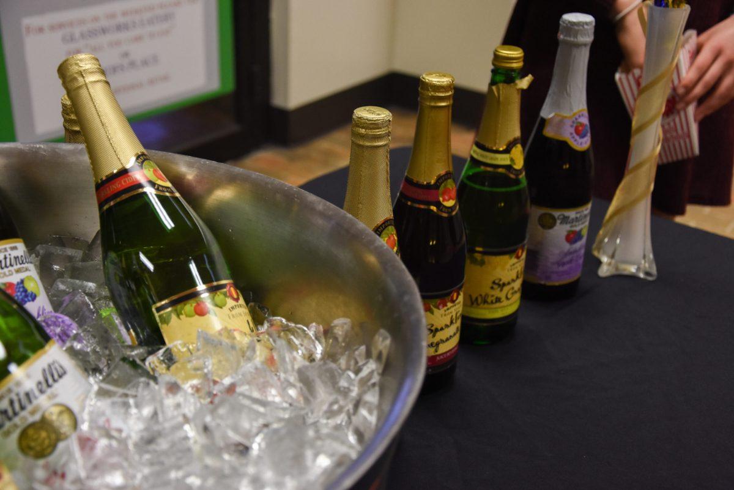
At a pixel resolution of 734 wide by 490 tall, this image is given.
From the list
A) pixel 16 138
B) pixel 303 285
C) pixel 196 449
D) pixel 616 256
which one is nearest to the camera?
pixel 196 449

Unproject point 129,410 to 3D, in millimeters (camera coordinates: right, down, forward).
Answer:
(-146, 101, 433)

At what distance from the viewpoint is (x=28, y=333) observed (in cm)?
50

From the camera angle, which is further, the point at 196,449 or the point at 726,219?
the point at 726,219

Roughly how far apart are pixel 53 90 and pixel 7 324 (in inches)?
68.1

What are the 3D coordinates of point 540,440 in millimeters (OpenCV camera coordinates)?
(153, 173, 624)

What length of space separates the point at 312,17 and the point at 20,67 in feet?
3.69

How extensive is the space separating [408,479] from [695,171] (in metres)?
1.05

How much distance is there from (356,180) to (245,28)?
2.13 metres

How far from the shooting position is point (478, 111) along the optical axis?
10.1ft

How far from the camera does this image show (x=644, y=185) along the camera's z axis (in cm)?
85

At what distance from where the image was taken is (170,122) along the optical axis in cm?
255

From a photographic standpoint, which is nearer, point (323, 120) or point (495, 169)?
point (495, 169)

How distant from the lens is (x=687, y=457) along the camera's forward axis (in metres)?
0.61

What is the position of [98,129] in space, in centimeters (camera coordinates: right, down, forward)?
(-23, -10, 61)

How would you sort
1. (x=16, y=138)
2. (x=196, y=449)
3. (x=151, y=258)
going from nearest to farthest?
(x=196, y=449)
(x=151, y=258)
(x=16, y=138)

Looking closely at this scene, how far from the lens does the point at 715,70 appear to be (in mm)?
979

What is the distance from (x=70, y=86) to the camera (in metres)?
0.60

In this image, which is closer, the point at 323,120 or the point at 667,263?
the point at 667,263

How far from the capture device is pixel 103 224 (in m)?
0.66

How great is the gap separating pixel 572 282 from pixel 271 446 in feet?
1.72

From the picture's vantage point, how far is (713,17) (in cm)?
120

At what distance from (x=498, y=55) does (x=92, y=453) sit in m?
0.48
